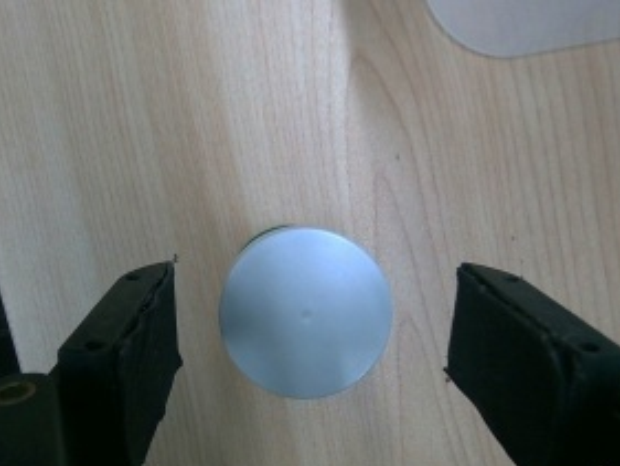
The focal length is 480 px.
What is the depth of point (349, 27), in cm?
15.7
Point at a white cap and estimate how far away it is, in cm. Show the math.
Location: (307, 308)
Edge pixels: (221, 312), (391, 312)
Size in pixels = 391 - 221 = 170 px
Real size ≈ 3.9 cm
Distance = focal length · real size / size in pixels = 480 · 3.9 / 170 = 11.0 cm
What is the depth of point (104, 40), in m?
0.15
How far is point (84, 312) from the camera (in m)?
0.16
